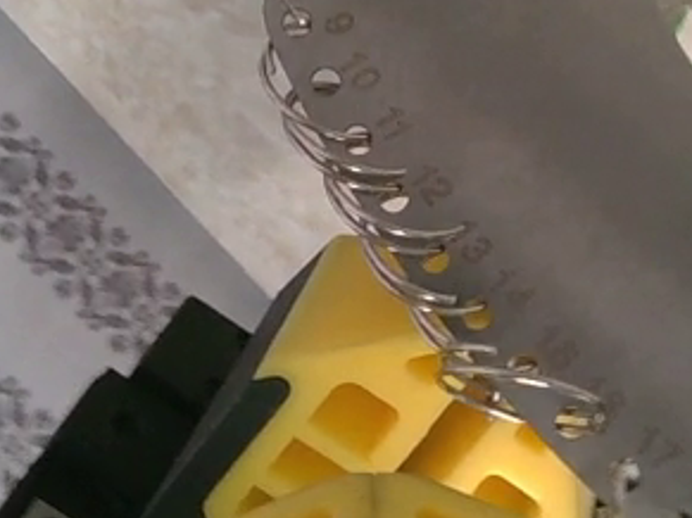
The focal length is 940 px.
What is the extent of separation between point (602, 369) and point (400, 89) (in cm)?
4.2

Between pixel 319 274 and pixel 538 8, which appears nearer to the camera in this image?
pixel 538 8

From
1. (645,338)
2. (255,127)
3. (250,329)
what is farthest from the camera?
(250,329)

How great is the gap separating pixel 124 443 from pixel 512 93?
0.109 m

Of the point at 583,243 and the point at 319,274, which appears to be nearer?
the point at 583,243

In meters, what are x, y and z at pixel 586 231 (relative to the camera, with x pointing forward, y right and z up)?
(0.114, 0.029, 0.003)

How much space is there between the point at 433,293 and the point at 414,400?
2.4 centimetres

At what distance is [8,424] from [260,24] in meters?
0.449

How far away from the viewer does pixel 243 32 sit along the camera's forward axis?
389 mm

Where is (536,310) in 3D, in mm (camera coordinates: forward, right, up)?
(116, 24, -6)

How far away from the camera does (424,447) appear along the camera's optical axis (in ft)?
0.472

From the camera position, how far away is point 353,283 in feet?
0.466

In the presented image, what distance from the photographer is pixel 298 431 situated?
0.466ft

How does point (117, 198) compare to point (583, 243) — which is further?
point (117, 198)

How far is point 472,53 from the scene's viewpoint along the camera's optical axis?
11.6cm

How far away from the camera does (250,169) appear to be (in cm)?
52.2

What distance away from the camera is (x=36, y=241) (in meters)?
0.713

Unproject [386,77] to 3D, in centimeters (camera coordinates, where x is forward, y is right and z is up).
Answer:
(11.8, 0.5, 2.3)

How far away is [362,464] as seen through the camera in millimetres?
142

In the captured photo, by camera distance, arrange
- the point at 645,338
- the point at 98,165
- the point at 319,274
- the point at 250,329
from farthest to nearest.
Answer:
1. the point at 250,329
2. the point at 98,165
3. the point at 319,274
4. the point at 645,338

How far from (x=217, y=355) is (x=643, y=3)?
0.120 meters

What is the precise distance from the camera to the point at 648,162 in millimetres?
113
